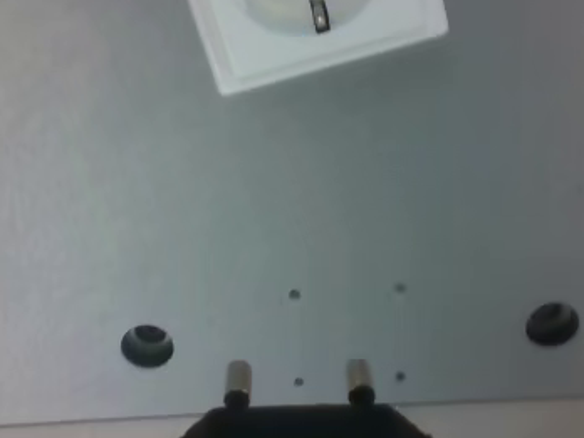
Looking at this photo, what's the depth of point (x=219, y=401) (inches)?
Close to 14.4 in.
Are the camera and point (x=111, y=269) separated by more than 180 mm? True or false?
true
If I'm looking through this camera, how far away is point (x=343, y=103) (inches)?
12.5 in.
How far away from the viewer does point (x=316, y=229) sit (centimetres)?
Its depth is about 33.7 cm.
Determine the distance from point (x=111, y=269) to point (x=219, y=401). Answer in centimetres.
Close to 6.5 cm.
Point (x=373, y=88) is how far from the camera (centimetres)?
About 31.6 cm from the camera.
